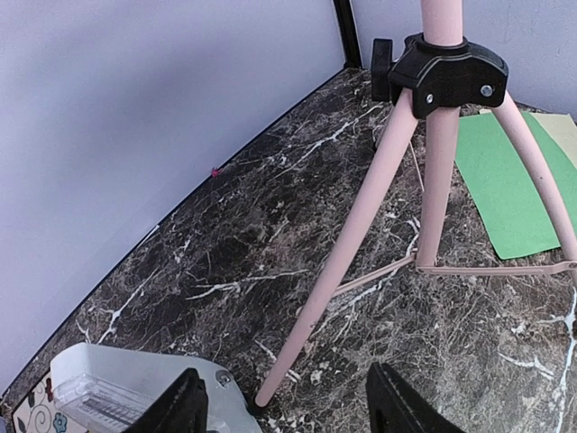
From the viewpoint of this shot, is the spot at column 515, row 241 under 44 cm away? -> Yes.
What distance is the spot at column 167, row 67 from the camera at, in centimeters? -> Approx. 45 cm.
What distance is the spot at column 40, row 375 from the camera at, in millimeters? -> Approx. 371 mm.
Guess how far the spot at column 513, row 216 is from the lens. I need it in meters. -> Approx. 0.32 m.
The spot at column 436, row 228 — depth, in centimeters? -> Approx. 20 cm.
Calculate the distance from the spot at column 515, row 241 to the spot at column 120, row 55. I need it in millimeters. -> Approx. 608 mm.
